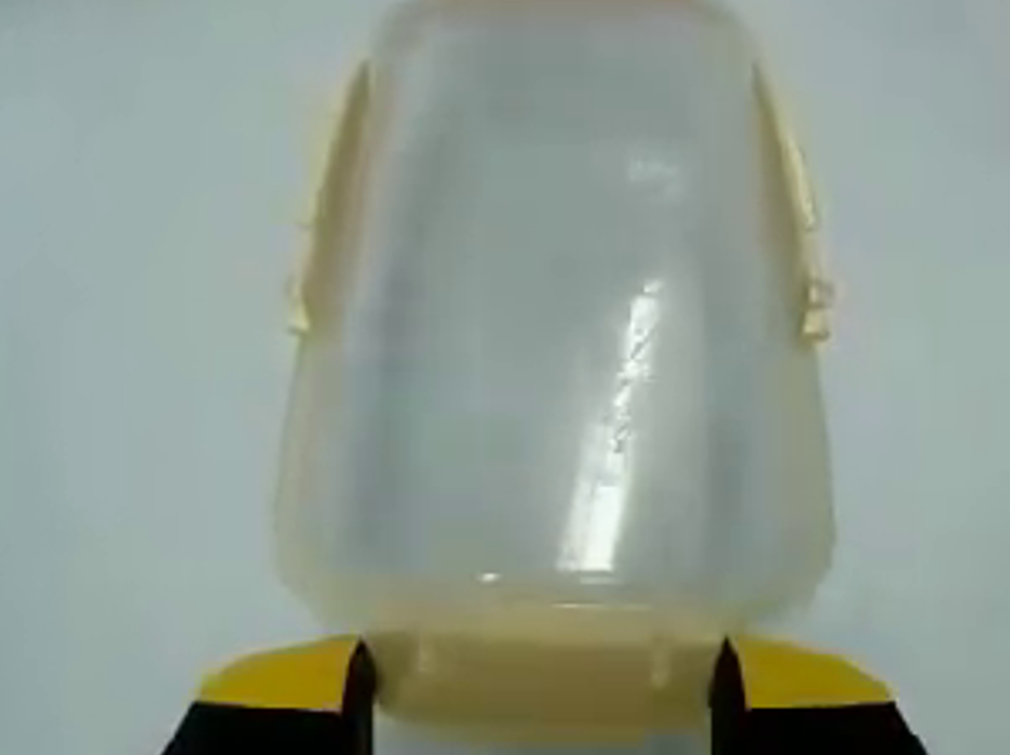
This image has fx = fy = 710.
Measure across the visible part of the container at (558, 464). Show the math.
Physical size ≈ 15.8 cm
Edges: (300, 350), (813, 350)
Size in the image = 813 - 300 = 513 px
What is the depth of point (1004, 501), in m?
0.19
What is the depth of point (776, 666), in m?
0.10
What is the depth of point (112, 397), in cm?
21.3
